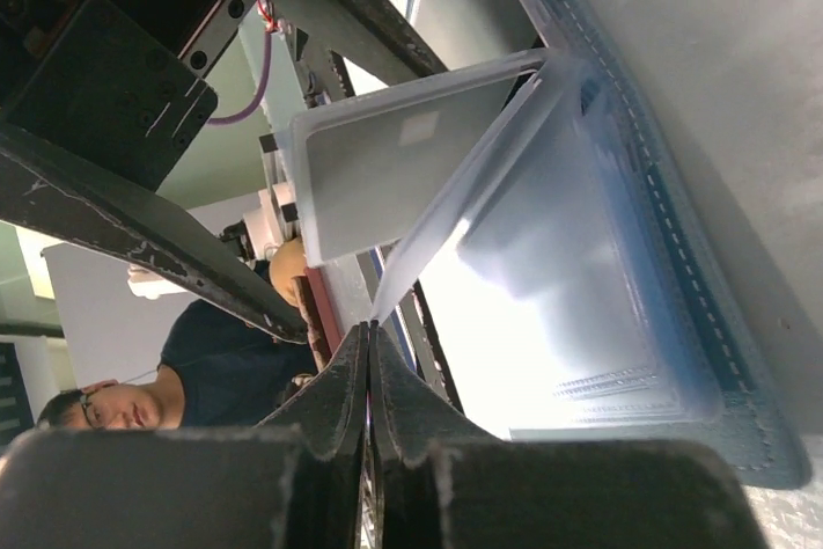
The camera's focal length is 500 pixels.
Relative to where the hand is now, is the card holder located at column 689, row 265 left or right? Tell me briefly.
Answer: right
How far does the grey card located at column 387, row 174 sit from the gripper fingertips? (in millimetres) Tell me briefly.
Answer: 49 millimeters in a straight line.
